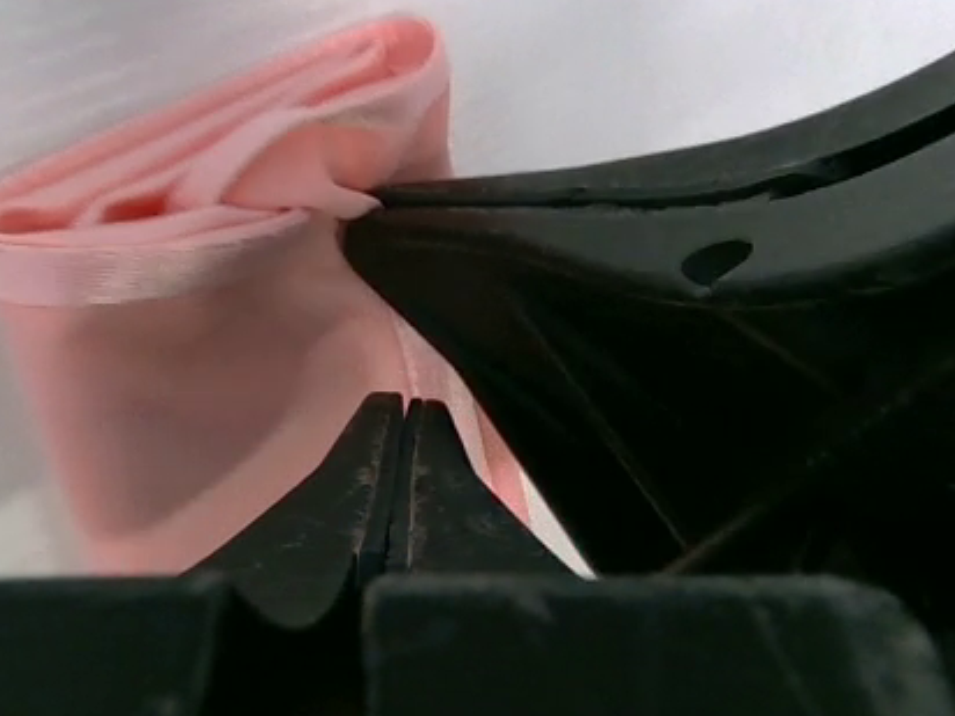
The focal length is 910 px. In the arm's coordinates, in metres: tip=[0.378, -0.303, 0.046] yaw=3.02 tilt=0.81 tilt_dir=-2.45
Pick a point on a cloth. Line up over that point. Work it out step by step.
Cloth: at (302, 374)
Spot straight below the gripper: (360, 382)
Error right in the image ≈ -0.009 m
Error up in the image ≈ 0.003 m
Image right, in the arm's axes = (cos(yaw), sin(yaw)) = (cos(3.02), sin(3.02)) = (-0.993, 0.121)
Image up, in the arm's axes = (-sin(yaw), cos(yaw)) = (-0.121, -0.993)
Move = error right × image right + error up × image up = -0.009 × (-0.993, 0.121) + 0.003 × (-0.121, -0.993) = (0.009, -0.004) m
New position = tip + move = (0.378, -0.303) + (0.009, -0.004) = (0.387, -0.307) m
Length of the move = √(0.009² + (-0.004)²) = 0.010 m
Lined up already (within 0.02 m)? 0.010 < 0.02, so yes
